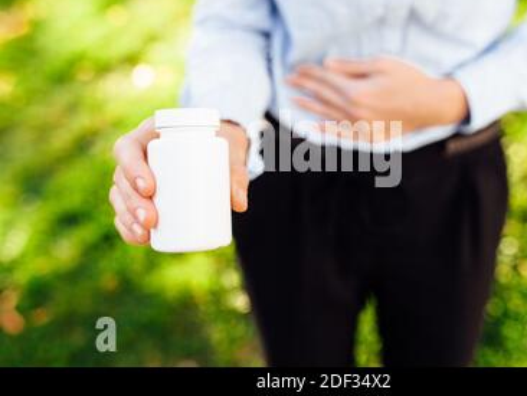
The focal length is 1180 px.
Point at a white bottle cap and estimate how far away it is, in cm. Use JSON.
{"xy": [187, 117], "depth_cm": 82.2}
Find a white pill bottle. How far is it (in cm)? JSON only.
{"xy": [190, 182], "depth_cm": 83.0}
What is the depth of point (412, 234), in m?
1.080
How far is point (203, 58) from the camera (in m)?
1.030
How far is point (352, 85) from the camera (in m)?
1.036
